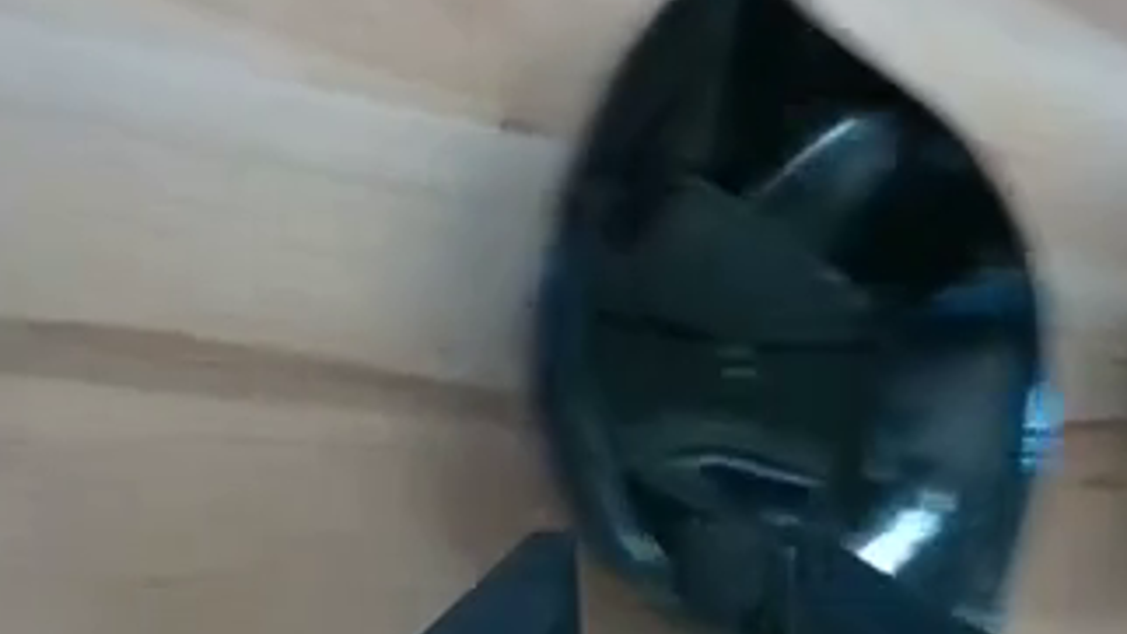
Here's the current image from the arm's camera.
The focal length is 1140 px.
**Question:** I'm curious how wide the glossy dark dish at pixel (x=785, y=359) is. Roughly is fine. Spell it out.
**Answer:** Eight centimetres

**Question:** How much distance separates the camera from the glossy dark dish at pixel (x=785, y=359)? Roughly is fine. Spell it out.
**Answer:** Sixteen centimetres

